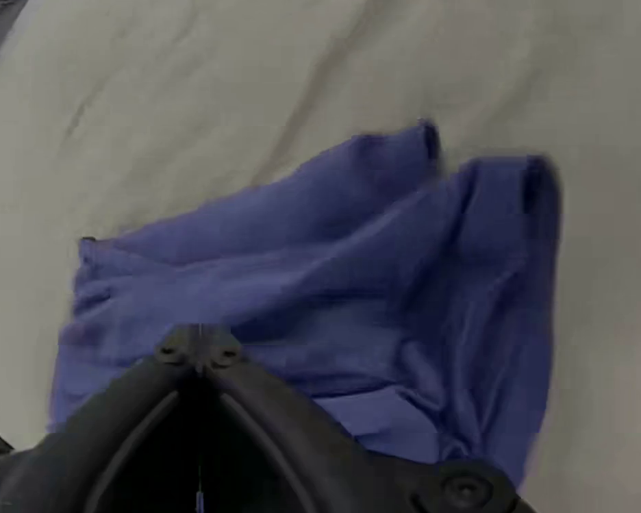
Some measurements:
**Question:** Tell me the distance from the viewpoint to the surface at (78, 88). Use inches. Digits only.
**Answer:** 16.0

**Question:** Is distance camera to the surface at (469, 162) smaller than 5.2 inches? Write 1 for yes and 0 for no.
**Answer:** 0

**Question:** Calculate the distance from the surface at (78, 88) to the surface at (236, 160). Use inches. Digits only.
**Answer:** 13.3

**Question:** Could you estimate how much farther the surface at (296, 31) is from the camera than the surface at (200, 212), in inches? Digits only.
**Answer:** 1.4

**Question:** So how far away from us is the surface at (236, 160) in this picture, in inches? Digits only.
**Answer:** 10.0

**Question:** How far away does the surface at (65, 254) sit from the point where this was shot, in inches? Digits only.
**Answer:** 12.0

**Question:** Along the viewing direction, how far away is the surface at (132, 254), in inches? Digits only.
**Answer:** 9.5

**Question:** What distance separates the surface at (296, 31) from the surface at (132, 254), in inches? Digits only.
**Answer:** 8.2

